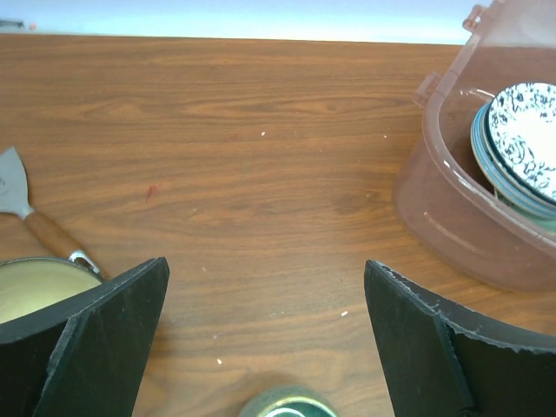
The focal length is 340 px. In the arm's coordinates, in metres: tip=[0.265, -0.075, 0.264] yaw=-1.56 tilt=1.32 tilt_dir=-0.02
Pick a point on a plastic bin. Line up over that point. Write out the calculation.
Plastic bin: pixel (445, 200)
Where the gripper would land: (247, 338)
Error right in the picture ≈ 0.203 m
Error up in the picture ≈ 0.131 m
Picture right, in the arm's axes = (cos(yaw), sin(yaw)) = (cos(-1.56), sin(-1.56)) = (0.011, -1.000)
Picture up, in the arm's axes = (-sin(yaw), cos(yaw)) = (1.000, 0.011)
Move = error right · picture right + error up · picture up = 0.203 · (0.011, -1.000) + 0.131 · (1.000, 0.011) = (0.133, -0.202) m
Goal = tip + move = (0.265, -0.075) + (0.133, -0.202) = (0.398, -0.277) m
Length of the move = √(0.133² + (-0.202)²) = 0.242 m
Lined up to begin with (within 0.02 m)? 0.242 ≥ 0.02, so no
